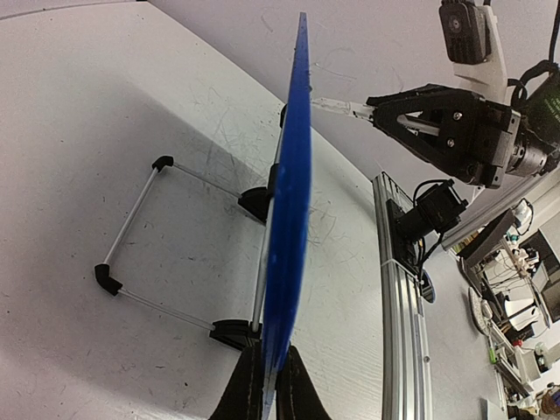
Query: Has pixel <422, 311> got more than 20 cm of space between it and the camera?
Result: yes
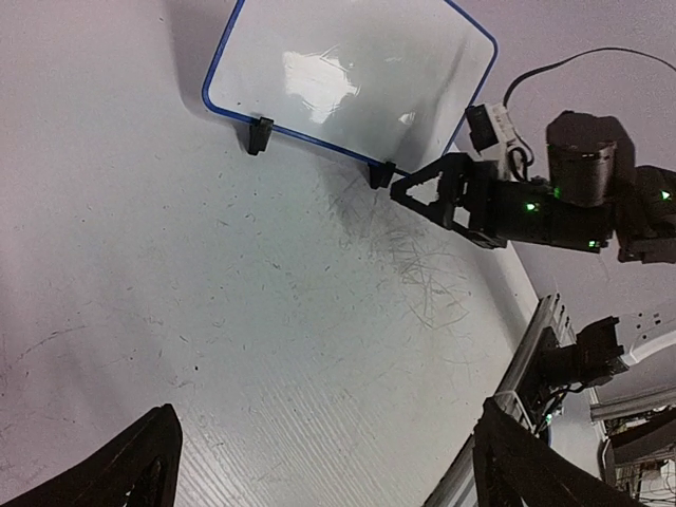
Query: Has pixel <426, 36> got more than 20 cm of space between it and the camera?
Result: yes
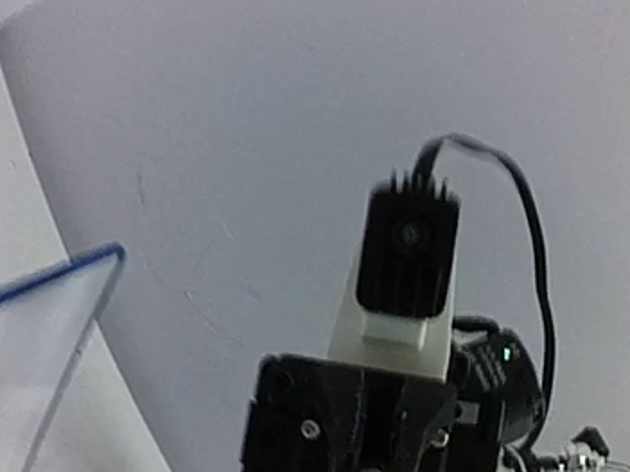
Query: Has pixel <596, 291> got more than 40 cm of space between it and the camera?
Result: yes
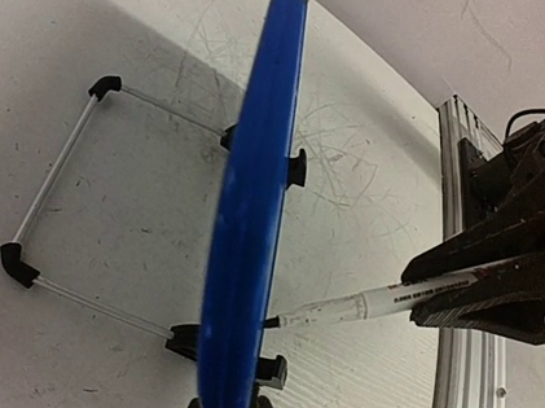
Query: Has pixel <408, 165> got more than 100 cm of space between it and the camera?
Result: no
